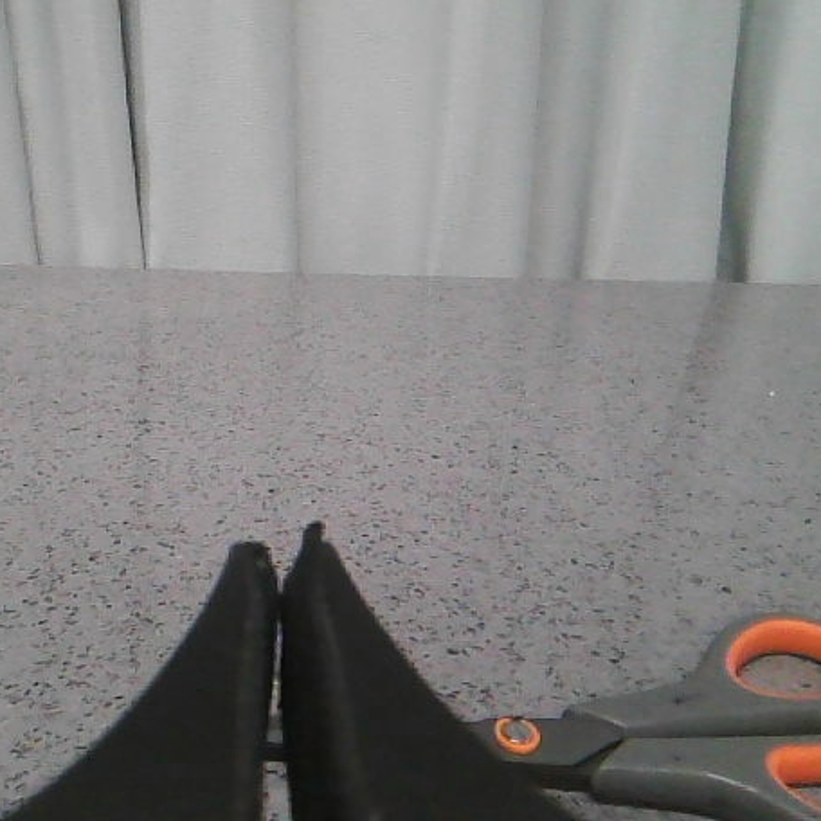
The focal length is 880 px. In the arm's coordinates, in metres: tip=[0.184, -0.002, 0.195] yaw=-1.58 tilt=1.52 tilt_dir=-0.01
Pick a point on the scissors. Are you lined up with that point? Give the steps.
Scissors: pixel (712, 744)
Where the gripper would land if lowered straight down: below the image
Error right in the image ≈ 0.106 m
Error up in the image ≈ 0.063 m
Image right, in the arm's axes = (cos(yaw), sin(yaw)) = (cos(-1.58), sin(-1.58)) = (-0.009, -1.000)
Image up, in the arm's axes = (-sin(yaw), cos(yaw)) = (1.000, -0.009)
Move = error right × image right + error up × image up = 0.106 × (-0.009, -1.000) + 0.063 × (1.000, -0.009) = (0.062, -0.107) m
Target = tip + move = (0.184, -0.002) + (0.062, -0.107) = (0.246, -0.109) m
Distance to move = √(0.062² + (-0.107)²) = 0.124 m
Lined up (within 0.02 m)? 0.124 ≥ 0.02, so no
